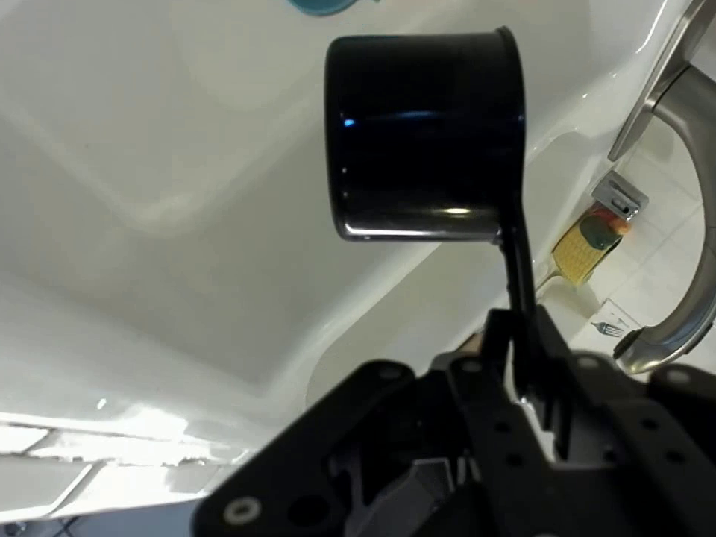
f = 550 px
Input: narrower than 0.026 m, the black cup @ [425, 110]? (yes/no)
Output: No
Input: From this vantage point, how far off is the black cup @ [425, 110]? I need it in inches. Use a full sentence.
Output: The camera is separated from the black cup @ [425, 110] by 5.7 in.
